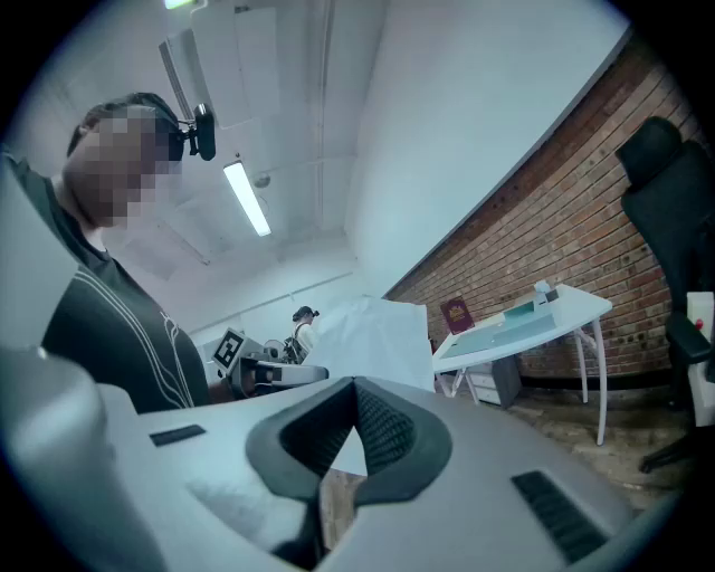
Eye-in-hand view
Input: the depth at the surface at (320, 168)?
Output: 192 cm.
Input: What's the camera's distance to the surface at (453, 304)?
Output: 100 cm.
Input: Tell me by how much the surface at (454, 273) is farther from the camera than the surface at (473, 275).
Output: 19 cm.
Input: hey which is further back, the surface at (491, 173) or the surface at (232, 219)
Output: The surface at (232, 219).
Input: Is the camera more than 600 cm away from the surface at (297, 212)? Reply YES or NO.
Output: NO.
Input: Any idea how far the surface at (297, 212) is from the surface at (453, 304)?
Output: 255 cm.
Input: So how far is the surface at (232, 219) from the surface at (473, 275)?
Output: 316 cm.
